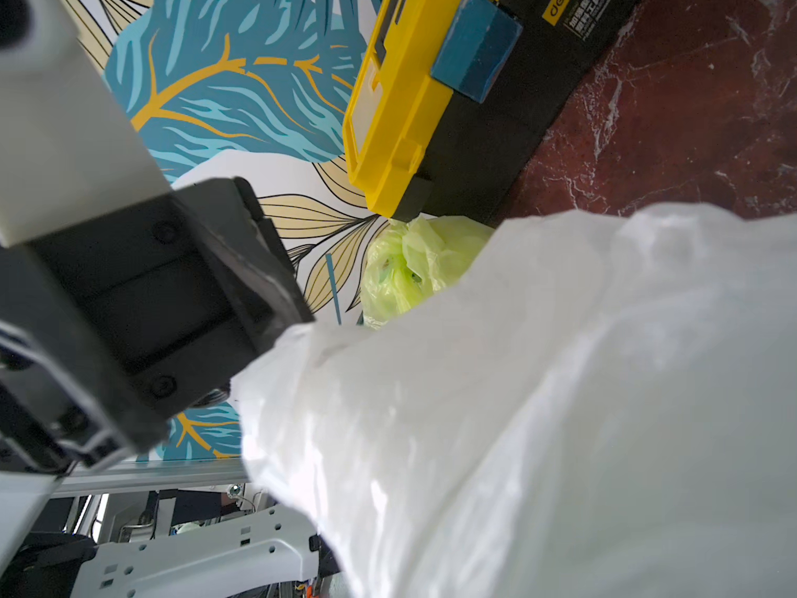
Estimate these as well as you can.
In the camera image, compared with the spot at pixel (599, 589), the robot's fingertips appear higher.
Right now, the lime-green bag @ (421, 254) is 0.263 m from the gripper tips.
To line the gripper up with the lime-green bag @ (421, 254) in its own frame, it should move 0.017 m to the left and 0.047 m down.
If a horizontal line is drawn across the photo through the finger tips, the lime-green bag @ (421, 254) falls above it.
